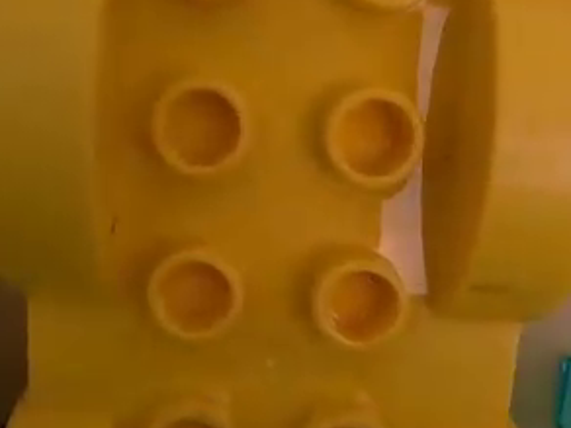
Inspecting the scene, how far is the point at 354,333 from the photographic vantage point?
0.071m

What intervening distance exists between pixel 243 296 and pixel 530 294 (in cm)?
2.6

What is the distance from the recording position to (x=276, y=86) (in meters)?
0.070

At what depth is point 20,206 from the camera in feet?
0.208

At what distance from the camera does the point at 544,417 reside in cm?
10.4

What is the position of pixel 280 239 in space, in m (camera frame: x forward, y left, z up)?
(0.072, 0.001, -0.003)

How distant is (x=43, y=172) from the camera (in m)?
0.062

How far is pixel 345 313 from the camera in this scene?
0.073 m

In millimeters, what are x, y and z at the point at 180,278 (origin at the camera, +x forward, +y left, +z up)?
(71, 10, -6)

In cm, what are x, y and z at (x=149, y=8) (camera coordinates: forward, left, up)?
(6.9, 1.2, 1.8)

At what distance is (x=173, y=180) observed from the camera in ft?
0.232

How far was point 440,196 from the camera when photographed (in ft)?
0.234

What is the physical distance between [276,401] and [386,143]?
0.027 metres

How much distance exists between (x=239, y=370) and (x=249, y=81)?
2.7 centimetres

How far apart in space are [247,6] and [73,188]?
22mm

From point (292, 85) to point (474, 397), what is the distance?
0.116ft

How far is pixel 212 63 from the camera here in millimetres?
70
